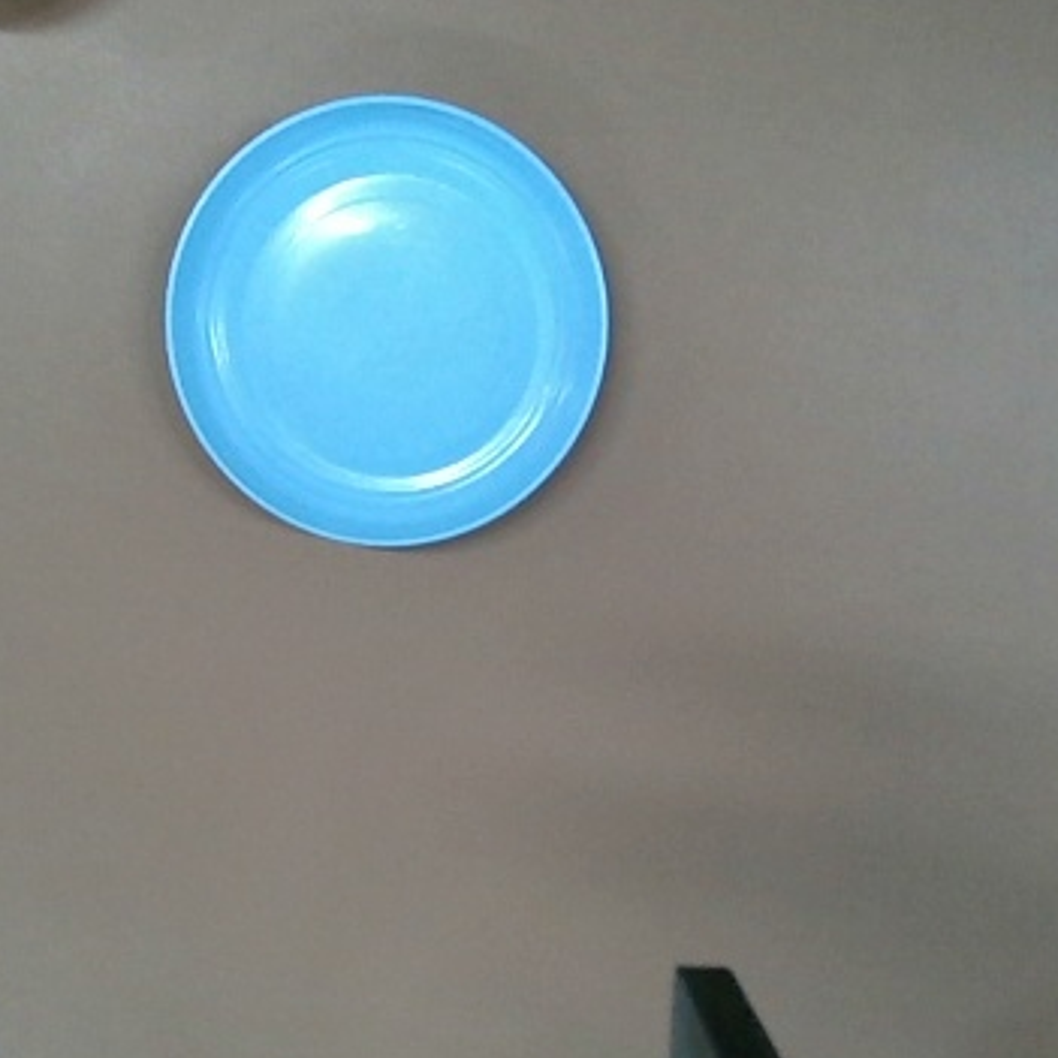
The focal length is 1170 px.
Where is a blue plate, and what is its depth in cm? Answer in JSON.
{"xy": [387, 278], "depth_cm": 53.5}
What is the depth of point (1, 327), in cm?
55.5
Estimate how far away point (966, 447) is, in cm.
54.4
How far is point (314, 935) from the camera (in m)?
0.616
